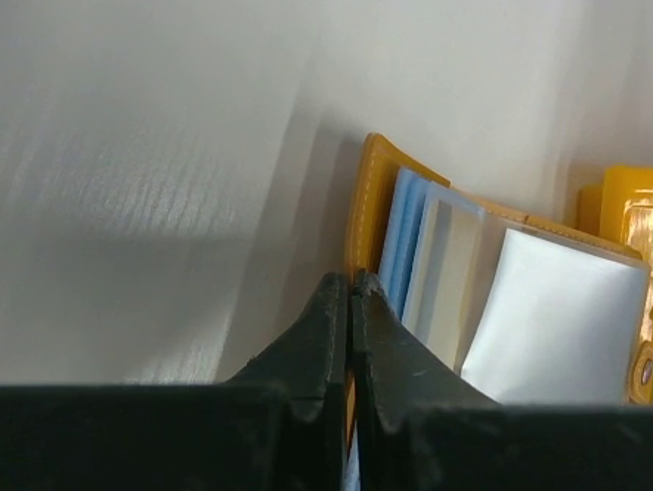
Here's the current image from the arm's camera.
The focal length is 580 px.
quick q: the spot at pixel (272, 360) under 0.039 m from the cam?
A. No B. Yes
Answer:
A. No
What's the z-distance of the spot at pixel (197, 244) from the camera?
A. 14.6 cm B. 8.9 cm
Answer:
A. 14.6 cm
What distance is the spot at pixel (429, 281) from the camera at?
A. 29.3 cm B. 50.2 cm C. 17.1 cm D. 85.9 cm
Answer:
C. 17.1 cm
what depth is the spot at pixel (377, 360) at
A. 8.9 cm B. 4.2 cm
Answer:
A. 8.9 cm
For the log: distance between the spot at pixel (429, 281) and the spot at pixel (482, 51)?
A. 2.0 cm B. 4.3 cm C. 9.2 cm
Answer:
C. 9.2 cm
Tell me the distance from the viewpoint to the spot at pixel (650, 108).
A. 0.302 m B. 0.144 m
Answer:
A. 0.302 m
